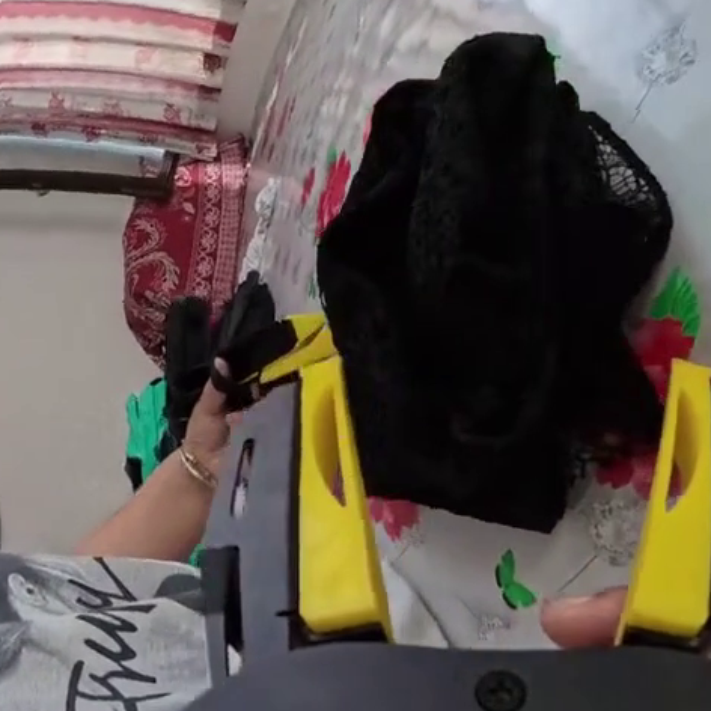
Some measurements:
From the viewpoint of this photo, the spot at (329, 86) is 853 mm away.
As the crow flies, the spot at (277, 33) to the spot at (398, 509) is 2250 mm.
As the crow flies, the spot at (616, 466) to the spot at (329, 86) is 959 mm.
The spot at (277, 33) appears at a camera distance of 1783 mm.
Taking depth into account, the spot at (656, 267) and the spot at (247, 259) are 1447 mm apart.
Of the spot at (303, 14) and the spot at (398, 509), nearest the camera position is the spot at (398, 509).
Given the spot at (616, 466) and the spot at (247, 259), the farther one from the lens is the spot at (247, 259).
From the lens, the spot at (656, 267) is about 158 mm away.
